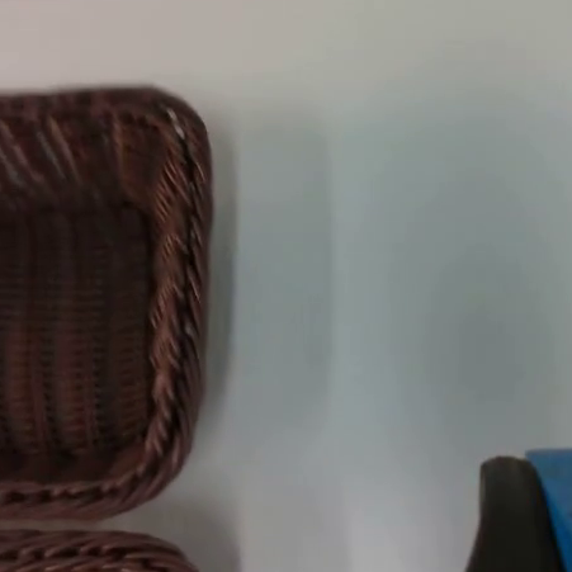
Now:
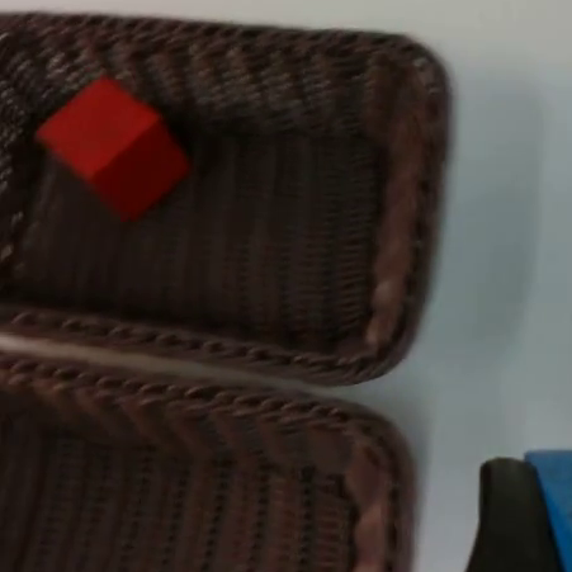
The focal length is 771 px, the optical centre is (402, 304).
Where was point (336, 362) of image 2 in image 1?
[102, 488]
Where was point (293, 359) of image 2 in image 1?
[52, 494]
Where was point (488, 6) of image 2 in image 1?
[256, 43]
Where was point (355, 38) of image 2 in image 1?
[91, 98]
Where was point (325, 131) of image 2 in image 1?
[82, 204]
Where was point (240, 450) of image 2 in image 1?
out of view
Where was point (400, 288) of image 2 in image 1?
[169, 385]
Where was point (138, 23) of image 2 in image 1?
out of view
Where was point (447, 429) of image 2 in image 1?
[265, 527]
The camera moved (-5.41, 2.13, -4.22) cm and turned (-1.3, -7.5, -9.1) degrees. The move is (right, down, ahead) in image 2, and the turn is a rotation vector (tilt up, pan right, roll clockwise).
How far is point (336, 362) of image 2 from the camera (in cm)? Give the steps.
In image 1: (102, 488)
Lens distortion: small
With the camera's turn undone = (102, 488) rotated by (1.3, 7.5, 9.1) degrees = (191, 423)
Shift in x = 191 − 336 = -145 px
Pixels from centre = 191 − 402 = -211 px
Depth = (focal length × move right − pixels from centre × move ahead) ÷ shift = (771 × (-5.41) − (-211) × (-4.22)) ÷ (-145) = (-4171.11 − 890.42) ÷ (-145) = -5061.53 ÷ (-145) = 34.9 cm
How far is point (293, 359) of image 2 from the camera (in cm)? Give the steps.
In image 1: (52, 494)
Lens distortion: small
With the camera's turn undone = (52, 494) rotated by (1.3, 7.5, 9.1) degrees = (146, 420)
Shift in x = 146 − 293 = -147 px
Pixels from centre = 146 − 402 = -256 px
Depth = (focal length × move right − pixels from centre × move ahead) ÷ shift = (771 × (-5.41) − (-256) × (-4.22)) ÷ (-147) = (-4171.11 − 1080.32) ÷ (-147) = -5251.43 ÷ (-147) = 35.7 cm
